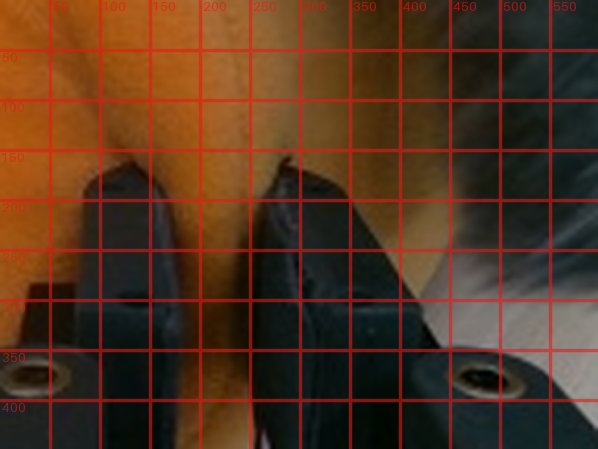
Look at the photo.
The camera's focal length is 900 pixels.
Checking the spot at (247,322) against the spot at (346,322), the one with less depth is the spot at (346,322).
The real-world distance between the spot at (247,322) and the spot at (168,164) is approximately 1.9 cm.
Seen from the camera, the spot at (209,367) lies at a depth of 10.1 cm.
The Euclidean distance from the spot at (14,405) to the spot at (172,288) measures 1.9 cm.
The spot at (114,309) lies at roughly 7.5 cm from the camera.
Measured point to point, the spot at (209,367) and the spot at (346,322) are 3.0 cm apart.
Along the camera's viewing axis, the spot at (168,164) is 9.5 cm out.
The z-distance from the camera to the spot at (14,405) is 6.6 cm.
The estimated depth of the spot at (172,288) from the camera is 8.0 cm.
